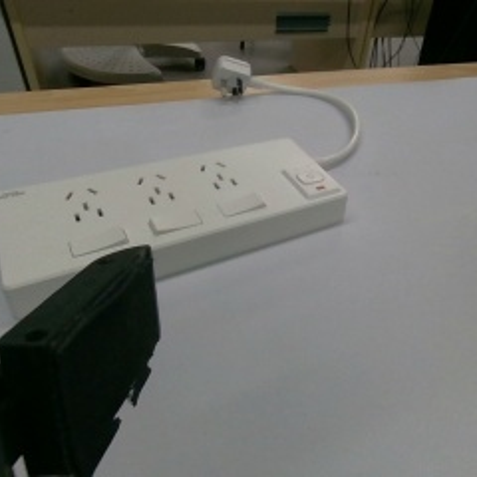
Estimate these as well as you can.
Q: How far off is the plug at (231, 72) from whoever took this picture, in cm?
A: Estimated at 43.4 centimetres.
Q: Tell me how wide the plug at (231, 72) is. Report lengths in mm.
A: The plug at (231, 72): about 38 millimetres.
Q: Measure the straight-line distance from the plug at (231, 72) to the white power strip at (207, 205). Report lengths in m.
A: Around 0.215 metres.
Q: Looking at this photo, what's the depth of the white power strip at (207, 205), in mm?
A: Depth: 277 millimetres.
